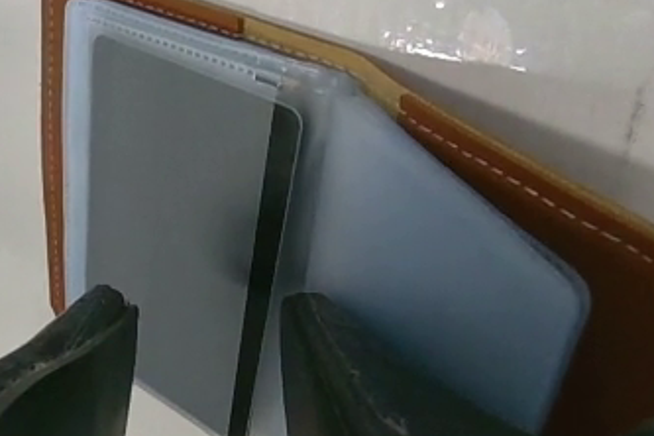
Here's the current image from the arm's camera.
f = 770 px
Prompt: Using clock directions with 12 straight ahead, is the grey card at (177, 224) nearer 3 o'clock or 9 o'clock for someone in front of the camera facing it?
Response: 3 o'clock

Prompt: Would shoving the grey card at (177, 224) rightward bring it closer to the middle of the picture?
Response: yes

